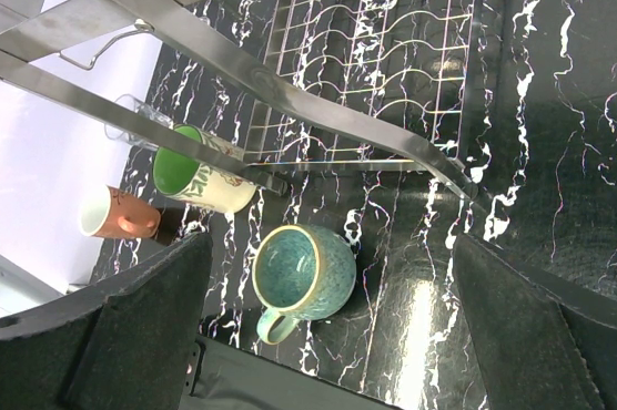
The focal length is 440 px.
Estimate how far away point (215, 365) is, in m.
0.588
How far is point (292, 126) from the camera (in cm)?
63.2
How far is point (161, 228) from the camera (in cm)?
73.3
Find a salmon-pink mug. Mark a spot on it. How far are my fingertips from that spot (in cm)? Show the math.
Where the fingertips would meet: pixel (331, 243), depth ≈ 14.9 cm
Salmon-pink mug: pixel (113, 214), depth ≈ 65.0 cm
Ahead = object depth − fingertip depth = 65.0 − 14.9 = 50.1 cm
Right of the fingertips ≈ -33.3 cm
Down from the fingertips ≈ 2.3 cm
Straight-line distance = √(ahead² + right² + down²) = √(50.1² + (-33.3)² + 2.3²) = 60.2 cm
